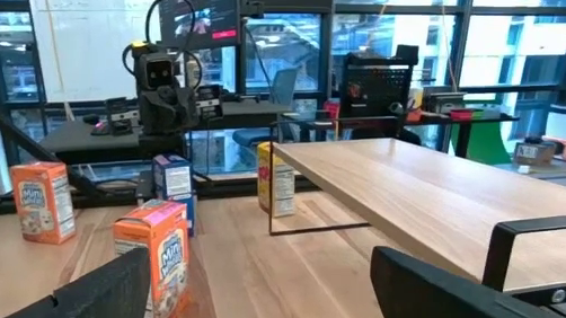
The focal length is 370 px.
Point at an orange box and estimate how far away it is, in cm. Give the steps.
Position in the image: (41, 191)
Edges: (36, 162), (50, 242)
Size in the image = √((50 - 36)² + (242 - 162)²) = 81 px
Real size ≈ 12.6 cm
Depth = focal length · real size / size in the image = 370 · 12.6 / 81 = 57.6 cm
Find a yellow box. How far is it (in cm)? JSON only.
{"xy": [284, 177], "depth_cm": 63.6}
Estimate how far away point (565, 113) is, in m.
3.879
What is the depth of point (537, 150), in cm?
352.1
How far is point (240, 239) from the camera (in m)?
0.583
